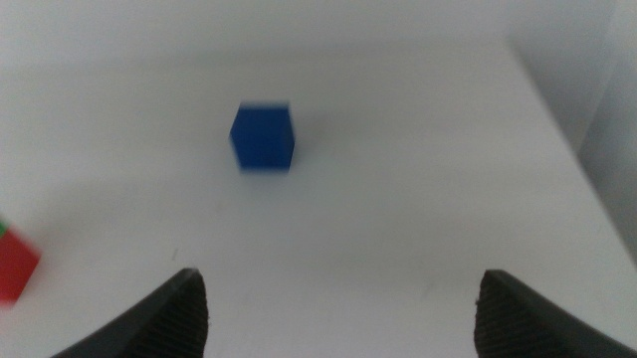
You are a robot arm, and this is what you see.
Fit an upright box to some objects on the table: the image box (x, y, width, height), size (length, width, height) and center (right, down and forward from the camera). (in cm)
blue cube: [230, 103, 65, 67], [5.4, 3.4, 5.2], [-5.2, -3.7, 43.1] cm

